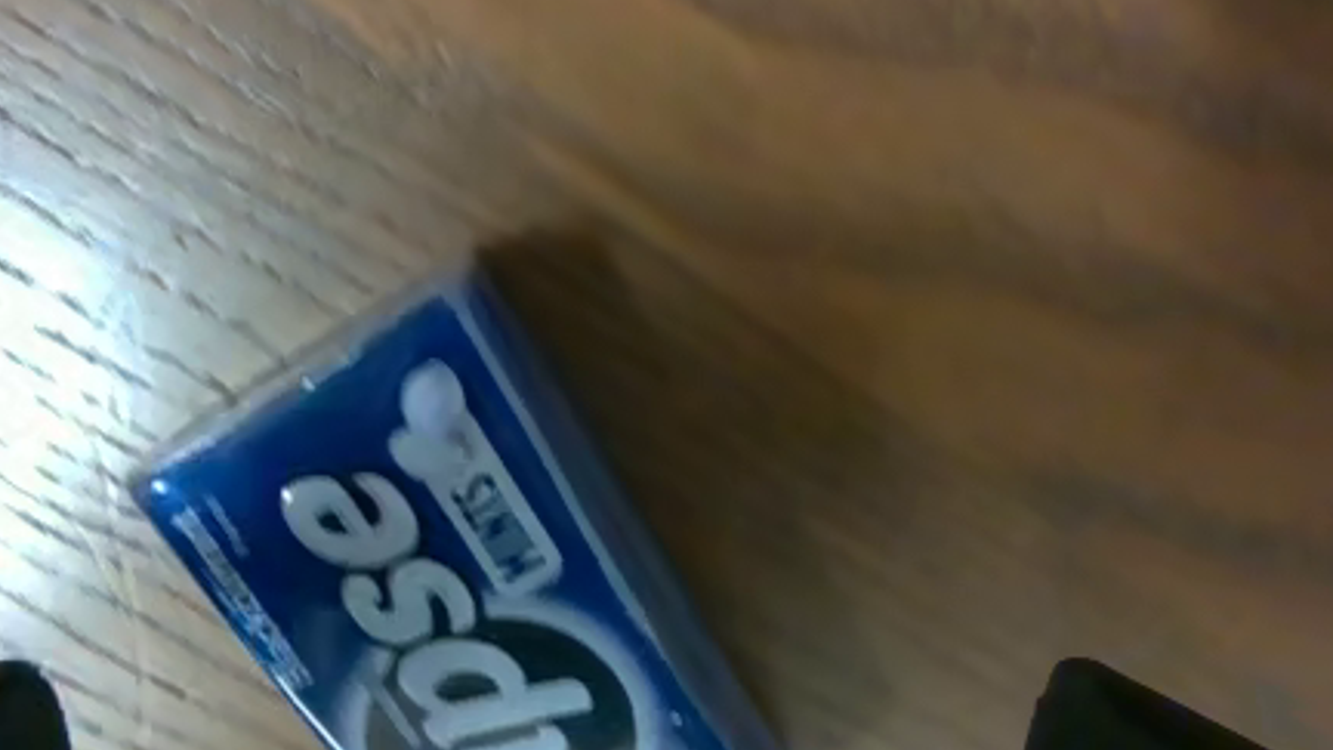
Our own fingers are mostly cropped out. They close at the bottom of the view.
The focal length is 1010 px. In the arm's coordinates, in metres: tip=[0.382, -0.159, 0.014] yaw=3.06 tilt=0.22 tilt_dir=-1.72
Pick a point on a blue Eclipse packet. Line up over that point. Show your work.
Blue Eclipse packet: pixel (498, 655)
Going straight down, the gripper lands at: (535, 728)
Error right in the image ~ -0.004 m
Error up in the image ~ 0.008 m
Image right, in the arm's axes = (cos(yaw), sin(yaw)) = (cos(3.06), sin(3.06)) = (-0.997, 0.082)
Image up, in the arm's axes = (-sin(yaw), cos(yaw)) = (-0.082, -0.997)
Move = error right * image right + error up * image up = -0.004 * (-0.997, 0.082) + 0.008 * (-0.082, -0.997) = (0.003, -0.008) m
Goal = tip + move = (0.382, -0.159) + (0.003, -0.008) = (0.385, -0.167) m
Length of the move = sqrt(0.003**2 + (-0.008)**2) = 0.009 m
Already lined up (within 0.02 m)? 0.009 < 0.02, so yes
